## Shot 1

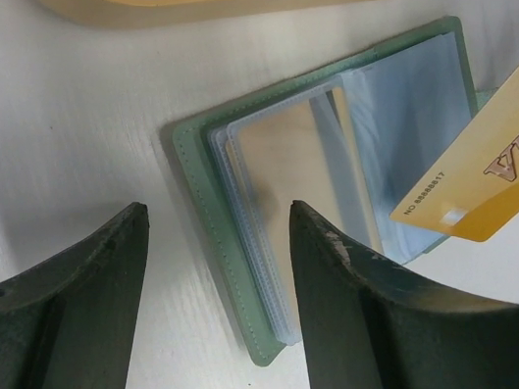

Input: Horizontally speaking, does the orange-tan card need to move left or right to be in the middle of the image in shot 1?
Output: left
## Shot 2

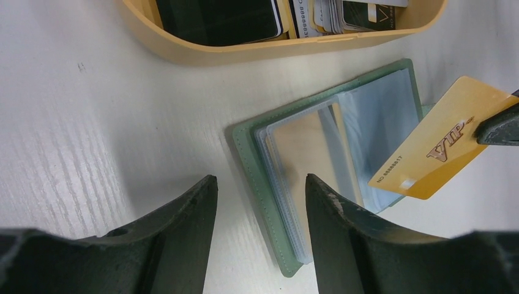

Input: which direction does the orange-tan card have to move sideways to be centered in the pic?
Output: left
